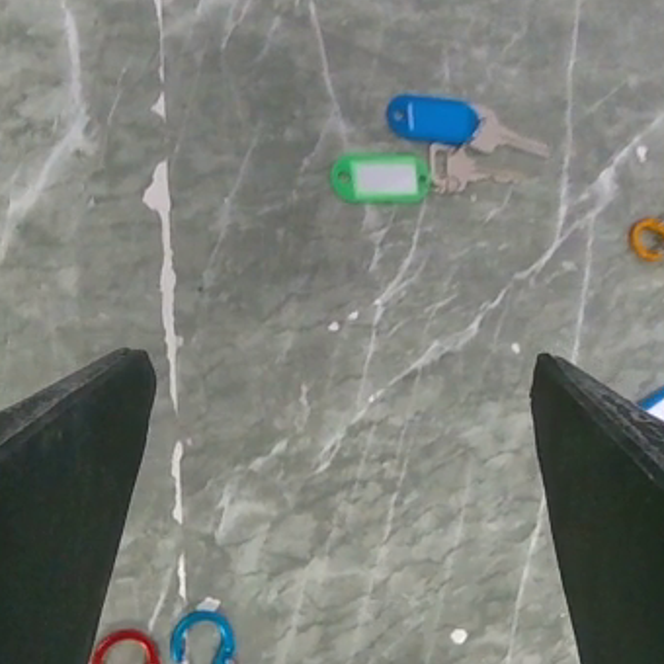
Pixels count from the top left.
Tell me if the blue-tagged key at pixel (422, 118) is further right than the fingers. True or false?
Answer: True
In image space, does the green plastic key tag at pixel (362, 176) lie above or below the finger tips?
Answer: Above
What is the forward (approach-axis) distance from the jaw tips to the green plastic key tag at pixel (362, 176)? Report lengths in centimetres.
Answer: 17.7 centimetres
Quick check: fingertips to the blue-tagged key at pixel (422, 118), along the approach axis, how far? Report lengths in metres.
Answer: 0.209 metres
